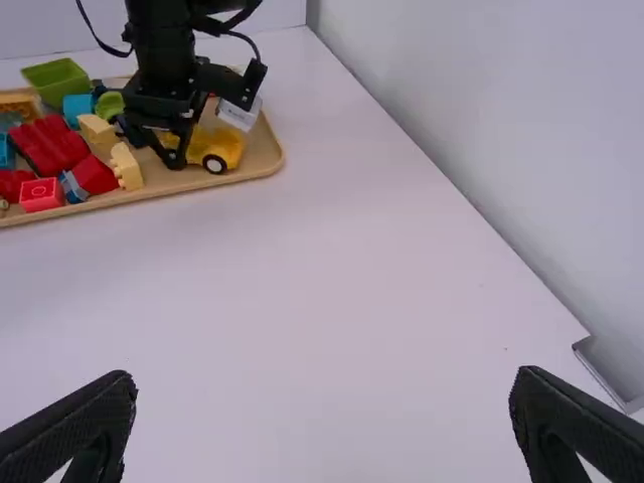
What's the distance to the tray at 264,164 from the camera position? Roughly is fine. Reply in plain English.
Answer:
From the viewpoint of this photo, the tray at 264,164 is 49 cm away.
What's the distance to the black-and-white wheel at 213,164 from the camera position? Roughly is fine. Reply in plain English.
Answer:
From the viewpoint of this photo, the black-and-white wheel at 213,164 is 45 cm away.
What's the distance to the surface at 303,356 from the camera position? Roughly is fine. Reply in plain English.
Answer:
From the viewpoint of this photo, the surface at 303,356 is 33 cm away.
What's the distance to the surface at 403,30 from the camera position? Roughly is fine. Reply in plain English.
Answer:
From the viewpoint of this photo, the surface at 403,30 is 54 cm away.
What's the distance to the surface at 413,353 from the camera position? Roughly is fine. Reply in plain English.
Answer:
From the viewpoint of this photo, the surface at 413,353 is 34 cm away.
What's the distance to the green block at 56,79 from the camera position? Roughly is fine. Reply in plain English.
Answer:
From the viewpoint of this photo, the green block at 56,79 is 52 cm away.
